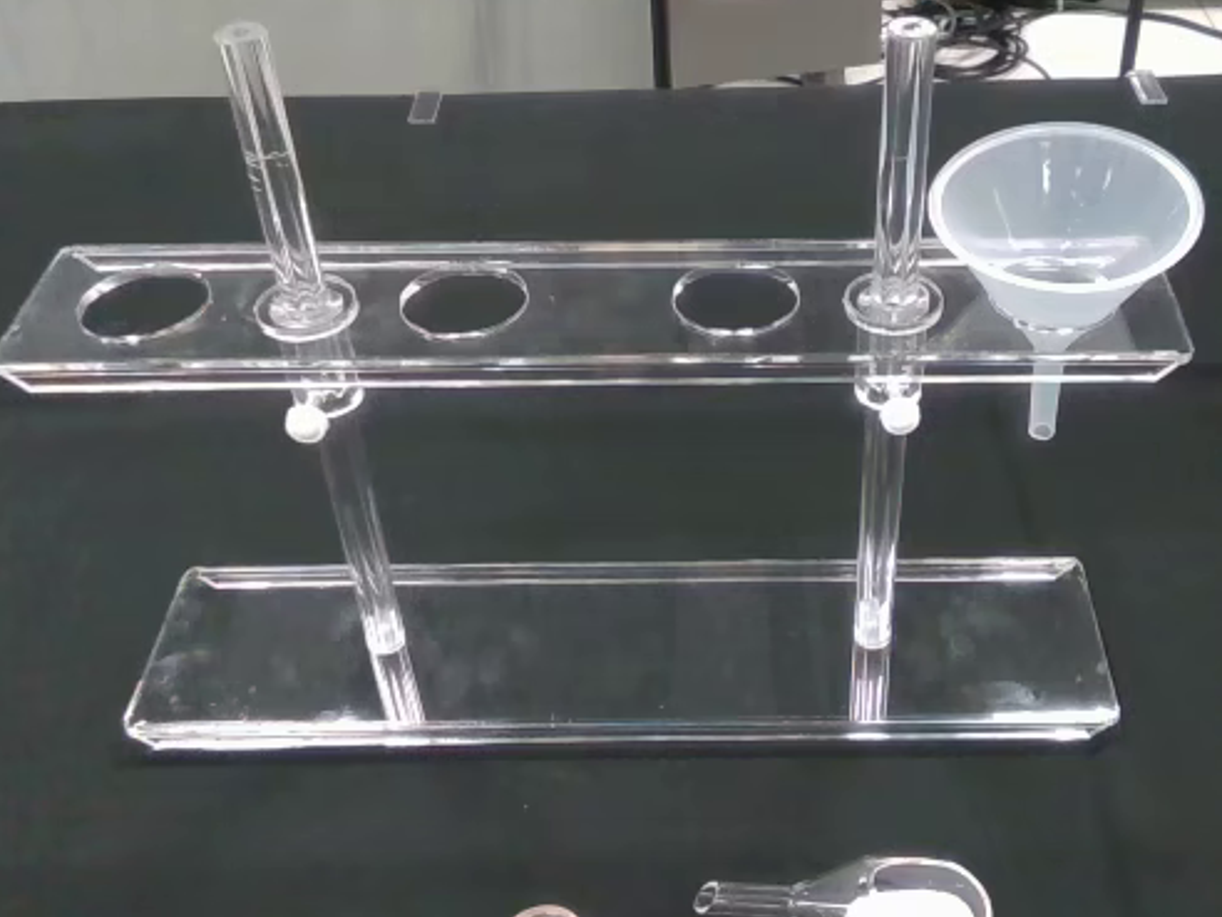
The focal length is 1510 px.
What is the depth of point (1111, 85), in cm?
106.0
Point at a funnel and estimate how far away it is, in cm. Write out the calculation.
Pixel: (1066, 227)
Opposite edges: (940, 174), (1119, 308)
Size in pixels = √((1119 - 940)² + (308 - 174)²) = 224 px
Real size ≈ 7.7 cm
Depth = focal length × real size / size in pixels = 1510 × 7.7 / 224 = 51.9 cm
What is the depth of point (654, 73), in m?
1.845
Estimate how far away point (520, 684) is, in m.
0.642
